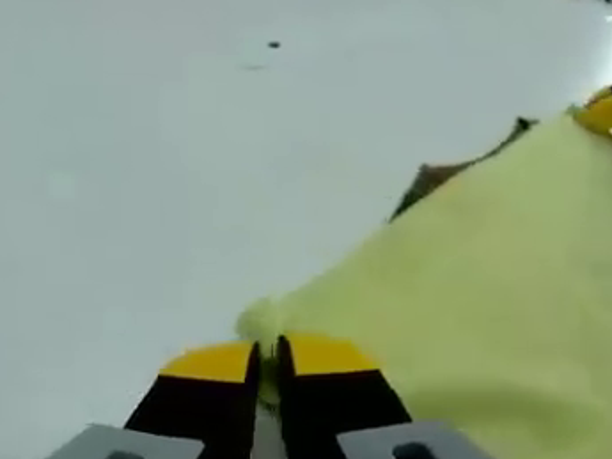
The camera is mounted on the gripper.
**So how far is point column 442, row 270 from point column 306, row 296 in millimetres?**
62 mm.

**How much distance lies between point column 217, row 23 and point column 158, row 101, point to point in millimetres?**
128 mm.

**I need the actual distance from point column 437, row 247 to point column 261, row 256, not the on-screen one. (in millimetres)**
79 mm.

